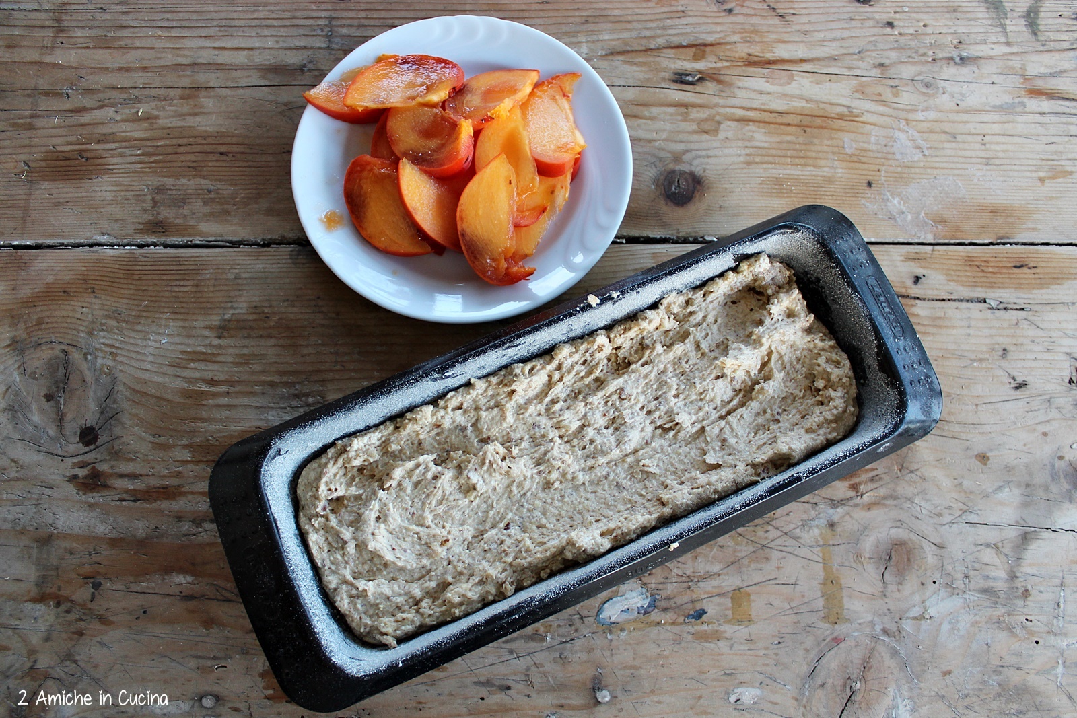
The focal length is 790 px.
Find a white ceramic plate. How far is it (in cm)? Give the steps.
Position in the image: (450, 270)
Endpoints: (308, 231), (624, 128)
Apparent span = sqrt((624 - 308)**2 + (231 - 128)**2) = 332 px
Actual span ~ 16.3 cm
Depth = focal length * actual span / apparent span = 790 * 16.3 / 332 = 38.8 cm
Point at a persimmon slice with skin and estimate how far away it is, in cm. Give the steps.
Position in the image: (491, 224)
Endpoints: (487, 165), (495, 284)
Apparent span = sqrt((495 - 487)**2 + (284 - 165)**2) = 119 px
Actual span ~ 5.5 cm
Depth = focal length * actual span / apparent span = 790 * 5.5 / 119 = 36.5 cm
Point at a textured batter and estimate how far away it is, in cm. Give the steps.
Position in the image: (573, 453)
Endpoints: (319, 565), (827, 337)
Apparent span = sqrt((827 - 319)**2 + (565 - 337)**2) = 557 px
Actual span ~ 23.7 cm
Depth = focal length * actual span / apparent span = 790 * 23.7 / 557 = 33.6 cm
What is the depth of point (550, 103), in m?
0.382
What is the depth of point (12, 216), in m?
0.413
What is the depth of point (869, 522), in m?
0.404
